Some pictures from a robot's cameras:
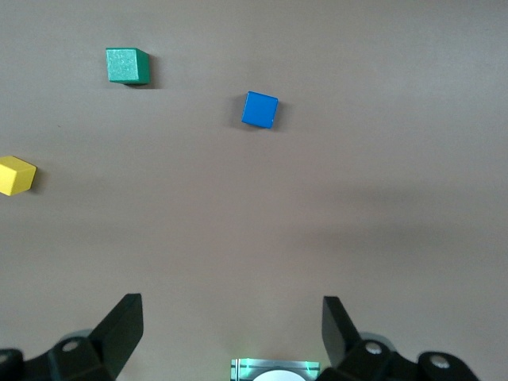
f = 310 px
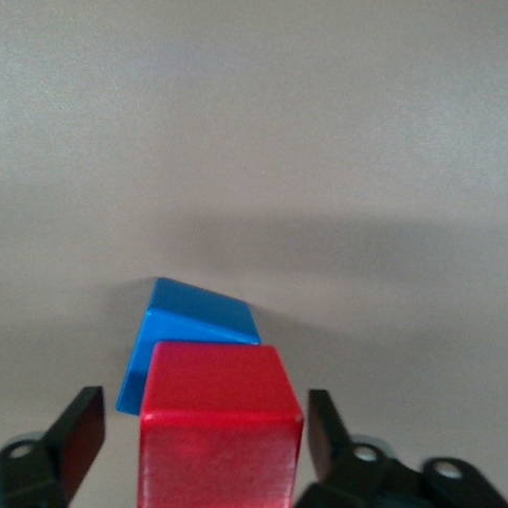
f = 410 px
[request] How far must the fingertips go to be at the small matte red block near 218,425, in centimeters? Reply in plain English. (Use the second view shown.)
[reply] The small matte red block near 218,425 sits 4.3 centimeters from the gripper's fingertips.
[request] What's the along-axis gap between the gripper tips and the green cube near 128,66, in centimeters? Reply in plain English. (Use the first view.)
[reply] Along the tool axis, the green cube near 128,66 sits beyond the tool tip by 33.9 centimeters.
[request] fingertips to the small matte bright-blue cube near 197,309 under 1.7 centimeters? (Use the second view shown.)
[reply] Nope.
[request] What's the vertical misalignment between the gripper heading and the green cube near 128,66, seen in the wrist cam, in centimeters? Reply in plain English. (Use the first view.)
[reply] To line the gripper up with the green cube near 128,66 in its own frame, it must move 21.7 centimeters up.
